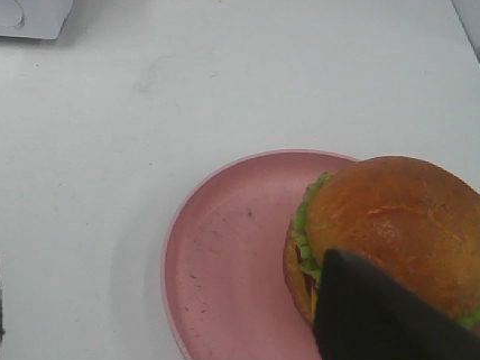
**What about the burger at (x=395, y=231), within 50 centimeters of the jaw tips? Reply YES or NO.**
YES

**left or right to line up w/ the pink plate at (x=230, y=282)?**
Right

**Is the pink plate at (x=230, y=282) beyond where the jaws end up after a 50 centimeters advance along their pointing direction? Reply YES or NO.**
NO

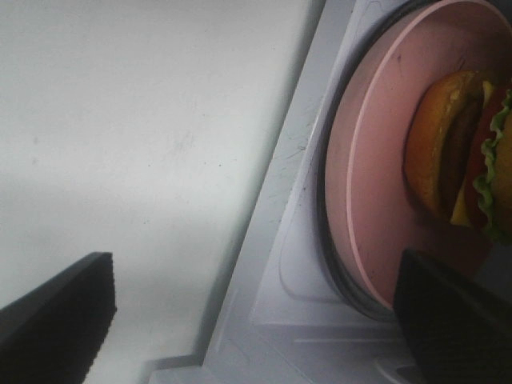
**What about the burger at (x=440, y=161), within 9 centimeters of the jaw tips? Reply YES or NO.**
NO

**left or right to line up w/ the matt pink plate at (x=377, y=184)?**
Right

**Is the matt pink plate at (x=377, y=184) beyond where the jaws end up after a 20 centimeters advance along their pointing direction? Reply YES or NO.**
NO

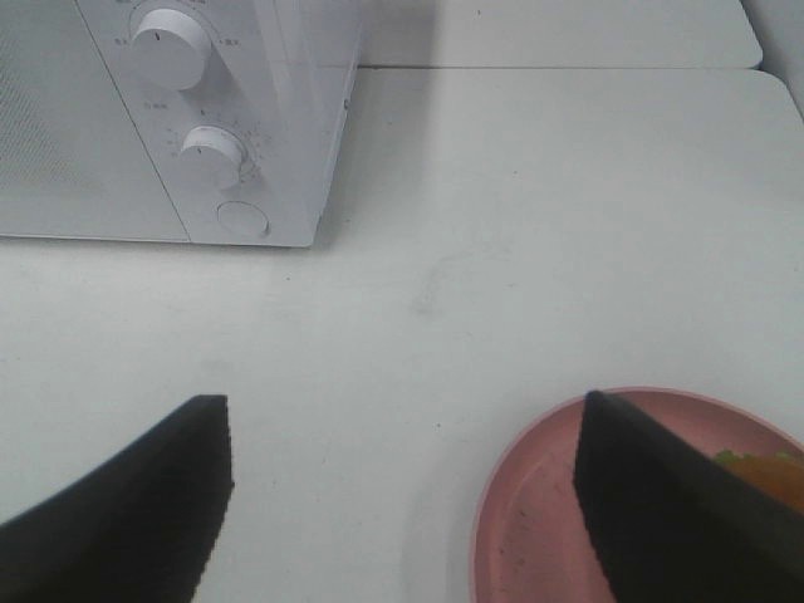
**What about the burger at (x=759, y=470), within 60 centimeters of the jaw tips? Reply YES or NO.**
YES

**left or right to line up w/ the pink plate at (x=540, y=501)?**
Right

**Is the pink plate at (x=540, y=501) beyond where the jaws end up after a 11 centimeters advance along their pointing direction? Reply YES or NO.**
YES

